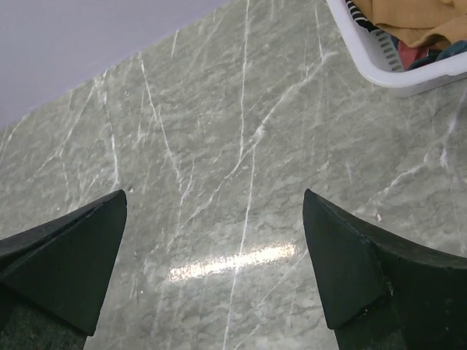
can u tell if the cloth seen at (419, 8) is left or right of gripper
Tell me briefly.
Answer: From the hand's current position, the cloth seen at (419, 8) is to the right.
If the gripper moves 200 millimeters in the direction it points, is it still short of the cloth seen at (419, 8), or not? (yes/no)
Answer: Yes
